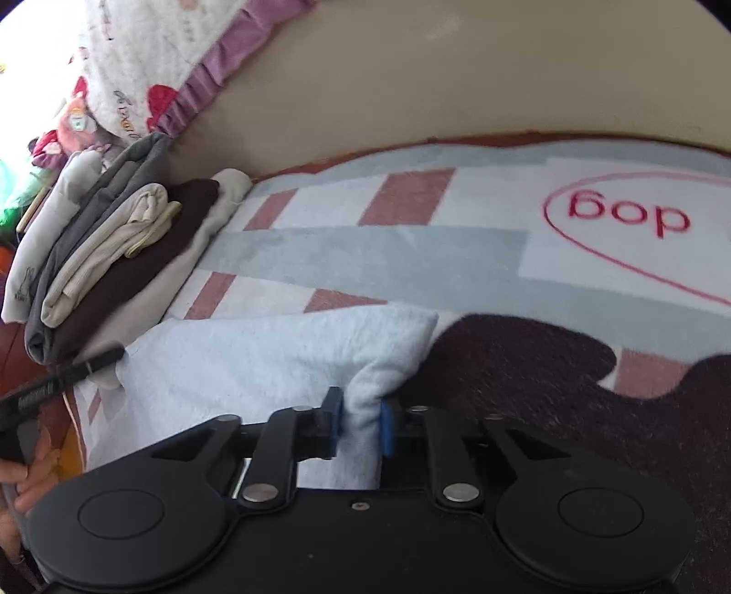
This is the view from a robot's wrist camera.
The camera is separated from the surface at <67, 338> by 11.8 inches.
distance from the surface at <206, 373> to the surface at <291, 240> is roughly 6.2 inches
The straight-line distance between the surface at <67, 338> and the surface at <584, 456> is 18.4 inches.
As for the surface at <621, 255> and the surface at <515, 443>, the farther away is the surface at <621, 255>.
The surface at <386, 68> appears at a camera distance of 9.0 inches.
